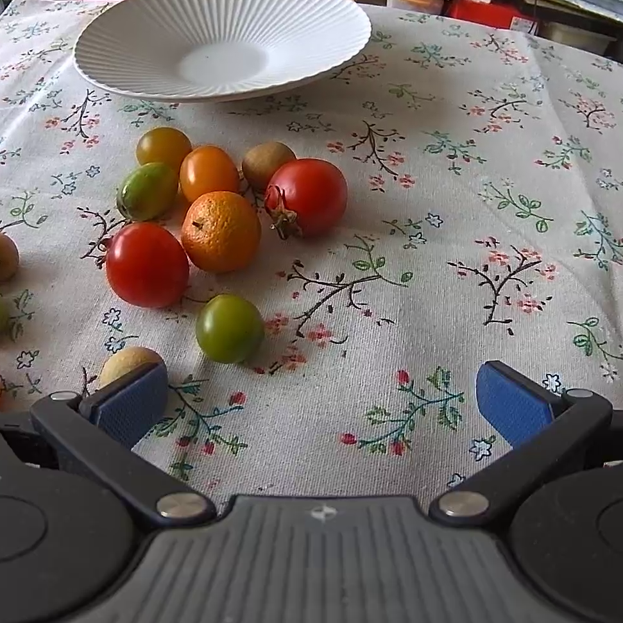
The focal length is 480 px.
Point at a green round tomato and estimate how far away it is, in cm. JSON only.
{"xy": [230, 329], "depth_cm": 17.8}
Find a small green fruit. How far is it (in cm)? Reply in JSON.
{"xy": [145, 193], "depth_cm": 22.4}
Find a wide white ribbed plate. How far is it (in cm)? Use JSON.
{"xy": [230, 36], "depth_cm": 34.8}
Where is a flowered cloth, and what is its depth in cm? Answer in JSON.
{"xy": [544, 213], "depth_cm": 25.0}
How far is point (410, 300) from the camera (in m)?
0.21
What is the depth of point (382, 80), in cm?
33.5
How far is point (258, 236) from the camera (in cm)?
21.0
